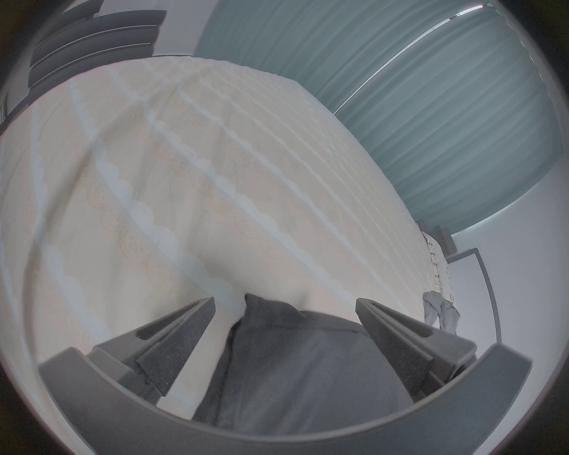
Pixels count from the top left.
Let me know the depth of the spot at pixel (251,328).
That's 10.2 centimeters.

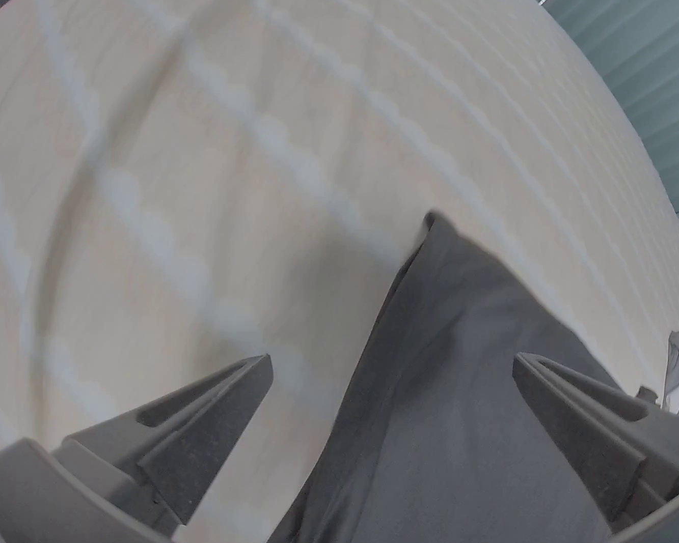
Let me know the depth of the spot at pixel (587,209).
That's 21.6 centimeters.

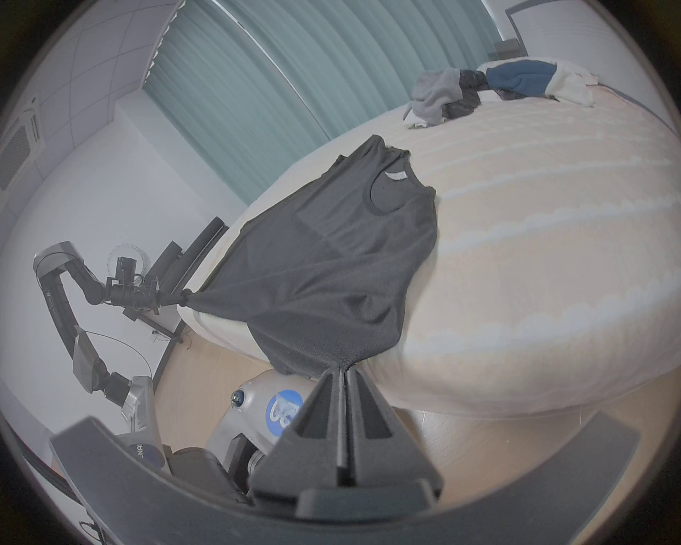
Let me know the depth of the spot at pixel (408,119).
That's 38.6 centimeters.

